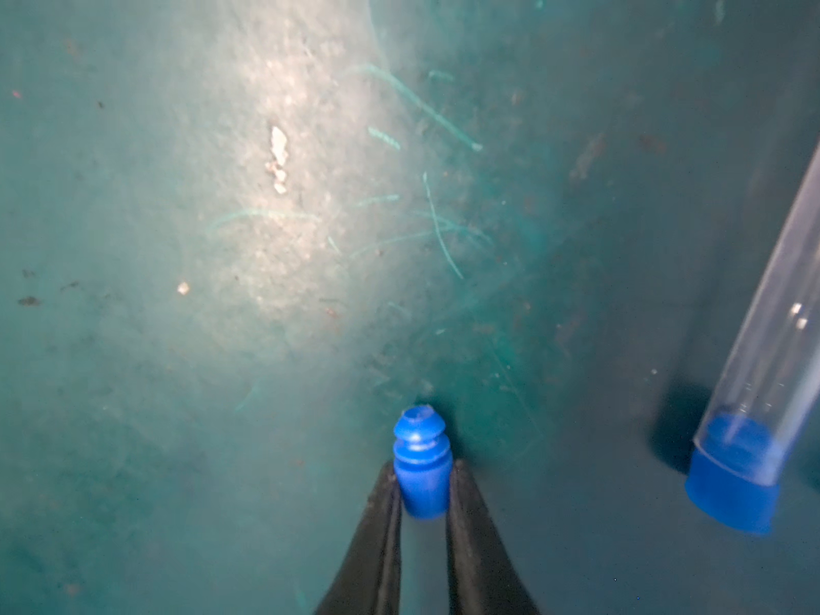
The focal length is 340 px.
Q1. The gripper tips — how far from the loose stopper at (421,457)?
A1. About 0.016 meters

